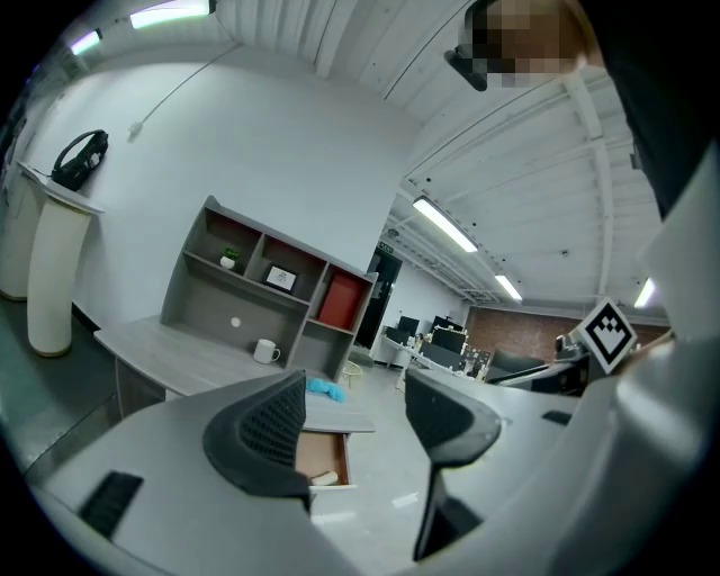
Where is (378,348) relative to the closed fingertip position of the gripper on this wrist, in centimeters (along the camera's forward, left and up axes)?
(394.0, -45.1, -141.1)

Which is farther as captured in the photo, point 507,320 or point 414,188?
point 507,320

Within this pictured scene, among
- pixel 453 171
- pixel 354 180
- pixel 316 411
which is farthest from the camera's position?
pixel 453 171

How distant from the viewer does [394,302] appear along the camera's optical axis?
423.7 centimetres

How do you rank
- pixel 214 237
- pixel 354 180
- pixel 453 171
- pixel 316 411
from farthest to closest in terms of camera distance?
pixel 453 171
pixel 354 180
pixel 214 237
pixel 316 411

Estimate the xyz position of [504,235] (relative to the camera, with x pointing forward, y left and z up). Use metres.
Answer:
(2.164, -2.292, 0.845)

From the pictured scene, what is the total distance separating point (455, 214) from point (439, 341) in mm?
2028

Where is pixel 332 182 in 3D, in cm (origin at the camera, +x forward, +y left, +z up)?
(91.1, 16.3, 63.1)

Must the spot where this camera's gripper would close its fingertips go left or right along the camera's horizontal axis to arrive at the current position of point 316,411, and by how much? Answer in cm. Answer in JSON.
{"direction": "left", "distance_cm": 16.2}

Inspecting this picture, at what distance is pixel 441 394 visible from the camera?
76 mm

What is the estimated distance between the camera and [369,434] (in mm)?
1375

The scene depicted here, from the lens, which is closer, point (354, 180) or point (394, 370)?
point (354, 180)

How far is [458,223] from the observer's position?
8.045 feet

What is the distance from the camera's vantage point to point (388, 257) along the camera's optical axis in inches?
172.08

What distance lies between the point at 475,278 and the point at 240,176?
4.698 m

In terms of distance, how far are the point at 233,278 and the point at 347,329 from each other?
0.641 meters

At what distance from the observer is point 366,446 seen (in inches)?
47.09

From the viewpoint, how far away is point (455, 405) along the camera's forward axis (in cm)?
6.5

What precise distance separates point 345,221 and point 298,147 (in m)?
0.550

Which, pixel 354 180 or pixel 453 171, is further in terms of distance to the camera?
pixel 453 171

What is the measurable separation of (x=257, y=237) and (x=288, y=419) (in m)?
0.894

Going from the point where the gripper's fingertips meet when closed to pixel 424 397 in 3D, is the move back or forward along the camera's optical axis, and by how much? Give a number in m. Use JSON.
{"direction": "back", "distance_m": 0.020}

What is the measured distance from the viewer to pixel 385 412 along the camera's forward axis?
1900mm

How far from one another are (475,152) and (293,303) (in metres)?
2.158

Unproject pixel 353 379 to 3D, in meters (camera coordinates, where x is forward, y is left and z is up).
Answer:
(2.684, 0.103, -1.540)

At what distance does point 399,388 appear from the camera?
111.76 inches

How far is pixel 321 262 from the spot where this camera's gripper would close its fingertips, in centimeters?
77.8
